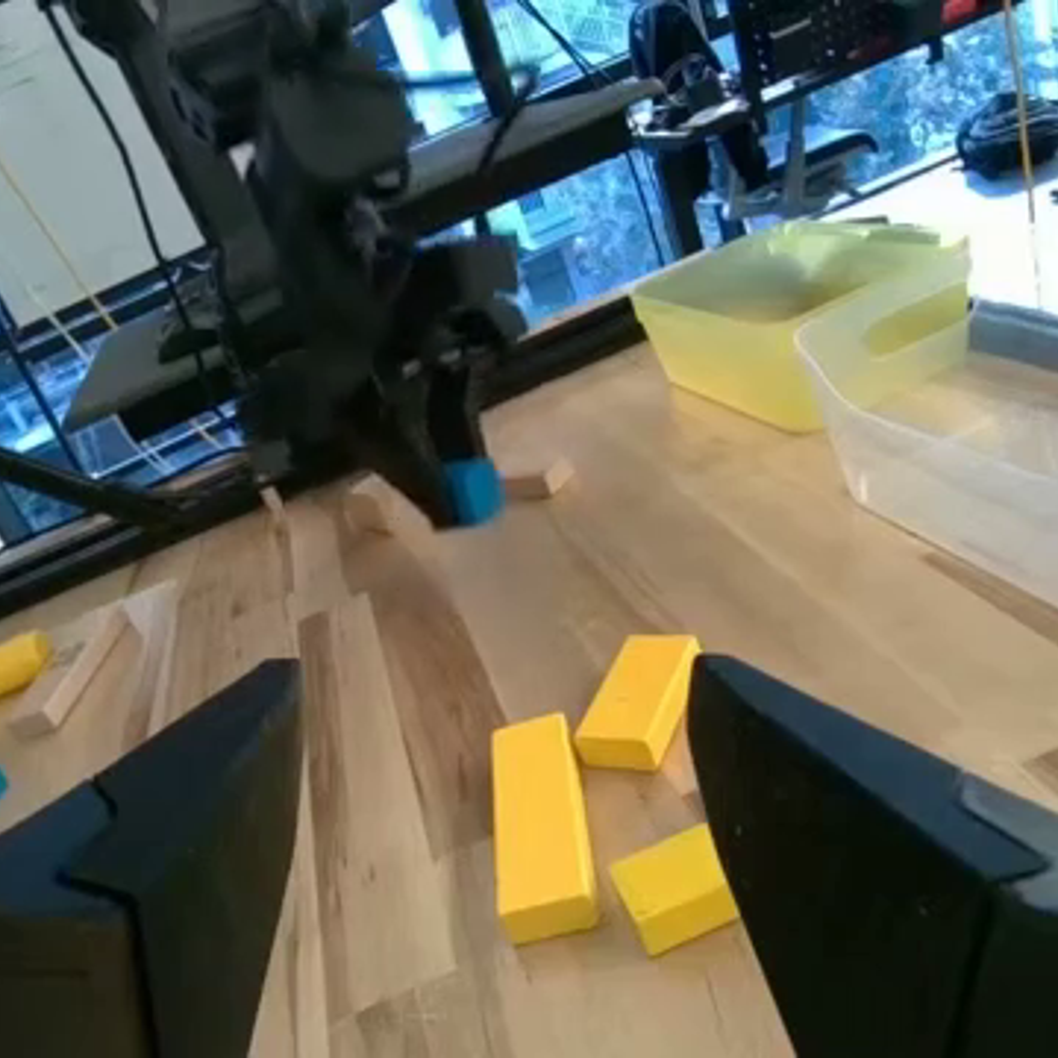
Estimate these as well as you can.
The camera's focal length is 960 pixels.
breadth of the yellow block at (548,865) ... 3.0 cm.
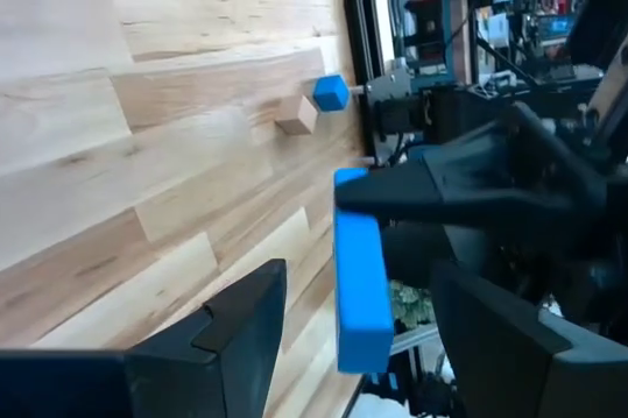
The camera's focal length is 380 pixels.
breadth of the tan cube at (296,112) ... 4.1 cm.
